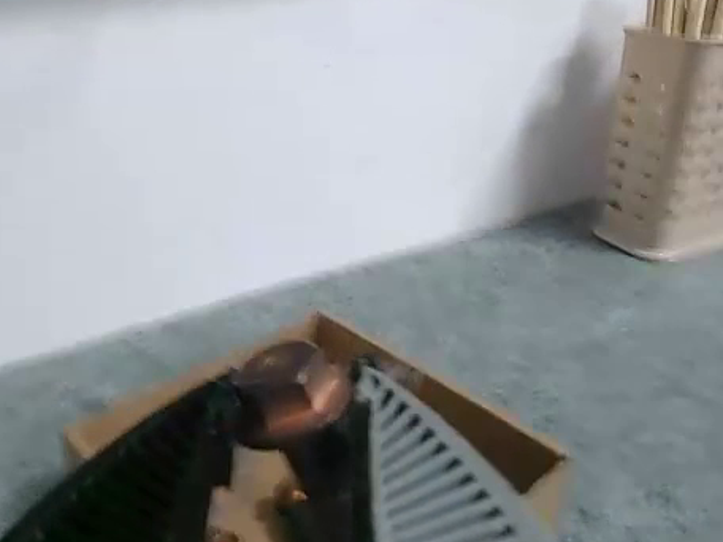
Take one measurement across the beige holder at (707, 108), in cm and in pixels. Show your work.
Real size ≈ 16.5 cm
Opposite edges: (690, 38), (690, 255)
Size in pixels = 255 - 38 = 217 px
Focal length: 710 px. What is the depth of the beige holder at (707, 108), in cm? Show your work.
Distance = focal length · real size / size in pixels = 710 · 16.5 / 217 = 54.0 cm
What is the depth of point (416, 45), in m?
0.51
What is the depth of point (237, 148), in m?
0.47
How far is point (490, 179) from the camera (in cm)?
60.0
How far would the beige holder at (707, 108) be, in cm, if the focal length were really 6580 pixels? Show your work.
Distance = focal length · real size / size in pixels = 6580 · 16.5 / 217 = 500.3 cm
